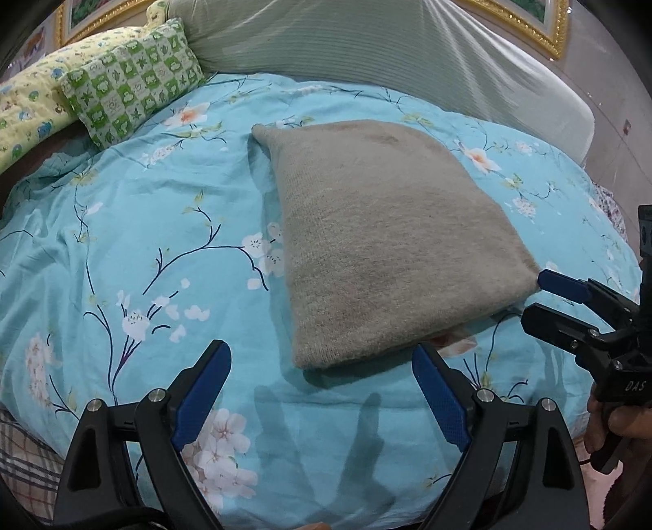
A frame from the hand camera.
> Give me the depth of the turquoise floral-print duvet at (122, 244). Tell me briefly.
Somewhere near 17.6 cm.
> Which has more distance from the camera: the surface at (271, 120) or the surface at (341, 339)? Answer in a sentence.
It's the surface at (271, 120).
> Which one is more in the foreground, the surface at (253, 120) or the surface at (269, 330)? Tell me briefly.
Looks like the surface at (269, 330).
